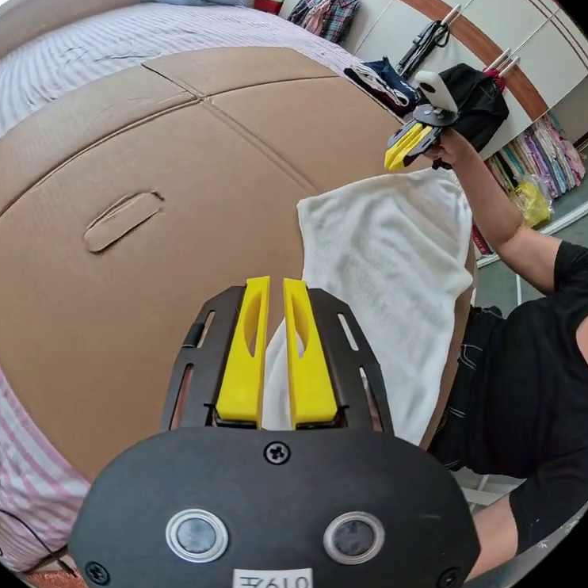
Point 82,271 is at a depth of 0.230 meters.
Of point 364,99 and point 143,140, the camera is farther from point 364,99.
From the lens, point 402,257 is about 0.478 meters away.
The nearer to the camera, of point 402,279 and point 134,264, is point 134,264.
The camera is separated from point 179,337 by 0.273 meters.
